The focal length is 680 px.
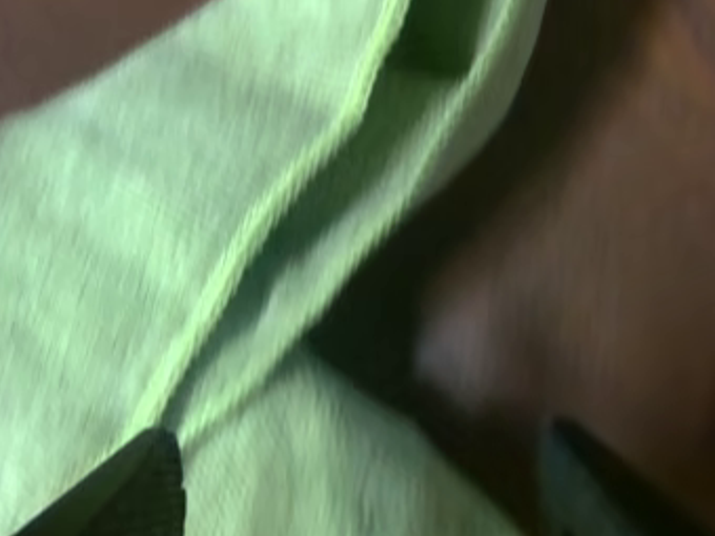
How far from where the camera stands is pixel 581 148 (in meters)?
0.152

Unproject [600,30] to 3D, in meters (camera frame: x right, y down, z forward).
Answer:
(0.056, -0.055, 0.154)

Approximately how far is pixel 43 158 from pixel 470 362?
0.108 meters

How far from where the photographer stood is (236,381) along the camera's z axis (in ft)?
0.438

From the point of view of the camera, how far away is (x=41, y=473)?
0.139 m

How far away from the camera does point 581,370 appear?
14.7 centimetres

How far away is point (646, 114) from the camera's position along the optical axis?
149mm

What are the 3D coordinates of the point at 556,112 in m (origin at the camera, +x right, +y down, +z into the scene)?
(0.045, -0.036, 0.155)

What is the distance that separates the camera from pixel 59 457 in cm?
13.8

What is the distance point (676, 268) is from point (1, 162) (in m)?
0.155

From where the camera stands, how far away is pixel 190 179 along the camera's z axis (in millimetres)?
136

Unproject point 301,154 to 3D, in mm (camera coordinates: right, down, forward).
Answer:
(-11, -21, 127)

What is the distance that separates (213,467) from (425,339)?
0.175 ft

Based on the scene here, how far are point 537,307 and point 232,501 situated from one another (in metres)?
0.075

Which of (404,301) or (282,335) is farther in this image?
(404,301)

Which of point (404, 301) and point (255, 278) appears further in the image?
point (404, 301)

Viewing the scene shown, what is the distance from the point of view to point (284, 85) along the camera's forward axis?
0.444 feet

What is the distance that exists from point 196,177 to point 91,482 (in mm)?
72

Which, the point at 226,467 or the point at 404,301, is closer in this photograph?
the point at 226,467

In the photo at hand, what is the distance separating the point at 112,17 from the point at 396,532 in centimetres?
15.8

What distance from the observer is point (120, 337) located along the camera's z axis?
0.136 m
